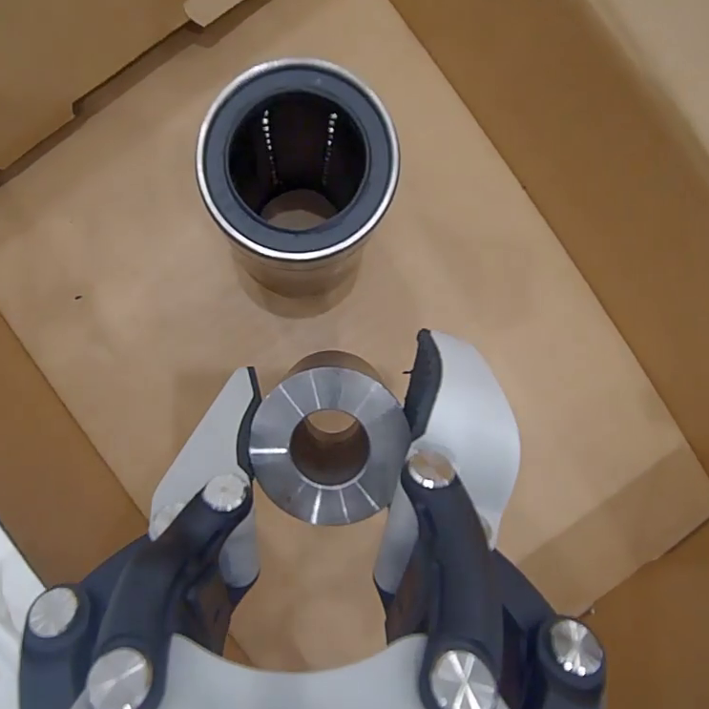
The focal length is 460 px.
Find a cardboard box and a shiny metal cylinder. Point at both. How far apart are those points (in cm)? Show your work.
Cardboard box: at (635, 201), depth ≈ 12.9 cm
Shiny metal cylinder: at (278, 149), depth ≈ 13.5 cm
Gap across the image ≈ 10.7 cm
Depth gap = 13.5 - 12.9 = 0.6 cm
Straight-line distance = sqrt(gap across the image^2 + depth gap^2) = sqrt(10.7^2 + 0.6^2) = 10.7 cm
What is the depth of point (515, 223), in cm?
17.2
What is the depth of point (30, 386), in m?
0.168
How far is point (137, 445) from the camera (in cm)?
18.3
